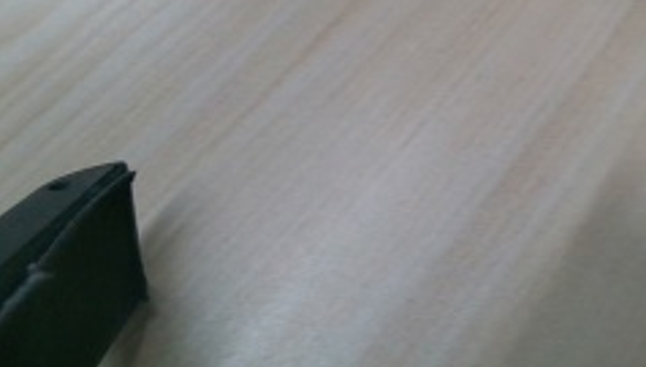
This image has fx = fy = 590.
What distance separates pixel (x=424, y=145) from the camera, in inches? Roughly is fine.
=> Maybe 4 inches.
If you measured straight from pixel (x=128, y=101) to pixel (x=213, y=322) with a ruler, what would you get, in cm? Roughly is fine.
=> I'd say 5 centimetres.
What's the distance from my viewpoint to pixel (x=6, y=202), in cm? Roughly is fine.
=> About 11 centimetres from the camera.
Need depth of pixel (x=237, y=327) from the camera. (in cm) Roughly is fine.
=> Around 10 centimetres.
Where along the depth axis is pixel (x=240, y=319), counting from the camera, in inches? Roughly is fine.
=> Pixel (x=240, y=319) sits about 4 inches away.
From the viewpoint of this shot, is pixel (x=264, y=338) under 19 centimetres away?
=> yep
